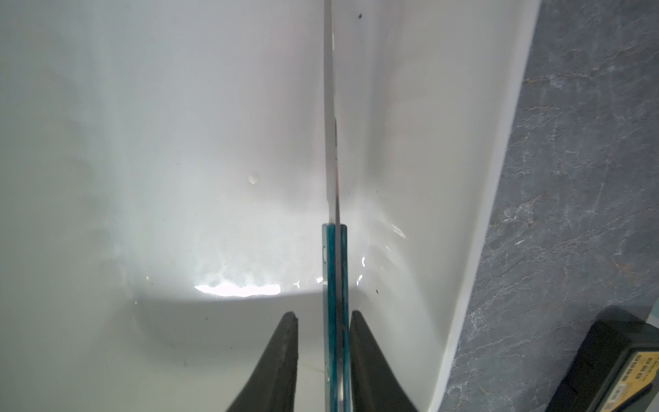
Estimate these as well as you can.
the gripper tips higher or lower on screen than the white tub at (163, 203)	Lower.
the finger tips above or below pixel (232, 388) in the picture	Above.
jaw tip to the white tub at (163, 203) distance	3.8 inches.
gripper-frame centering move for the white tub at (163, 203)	3.1 inches to the left; 1.3 inches up.
